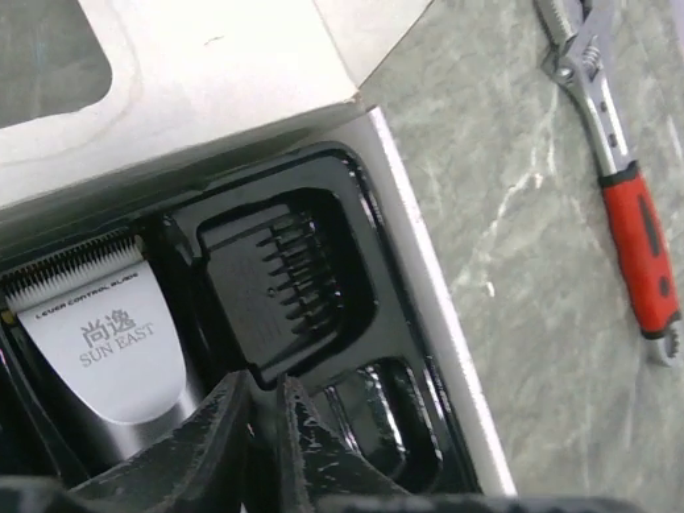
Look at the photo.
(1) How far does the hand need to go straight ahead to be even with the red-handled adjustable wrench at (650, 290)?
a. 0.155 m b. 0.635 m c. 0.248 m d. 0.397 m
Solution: a
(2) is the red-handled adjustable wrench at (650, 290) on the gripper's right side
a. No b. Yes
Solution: b
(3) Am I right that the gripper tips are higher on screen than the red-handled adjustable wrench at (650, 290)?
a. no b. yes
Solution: a
